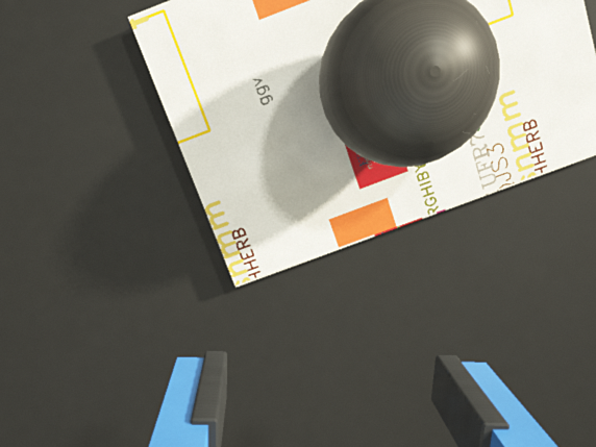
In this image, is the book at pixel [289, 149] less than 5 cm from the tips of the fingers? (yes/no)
no
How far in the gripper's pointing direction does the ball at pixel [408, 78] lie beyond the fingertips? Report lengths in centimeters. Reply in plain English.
The remaining forward travel before the fingers are even with the ball at pixel [408, 78] is 3.8 cm.
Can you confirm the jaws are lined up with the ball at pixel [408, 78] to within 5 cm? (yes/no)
no
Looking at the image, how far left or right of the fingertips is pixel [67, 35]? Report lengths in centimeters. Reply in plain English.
The lateral offset of pixel [67, 35] from the gripper fingertips is 10.7 cm left.
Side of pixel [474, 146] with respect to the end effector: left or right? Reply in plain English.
Relative to the end effector, pixel [474, 146] falls on the right.
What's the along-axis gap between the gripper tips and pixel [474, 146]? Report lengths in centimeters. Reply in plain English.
Only counting the approach direction, pixel [474, 146] is forward of the fingertip plane by 10.4 cm.
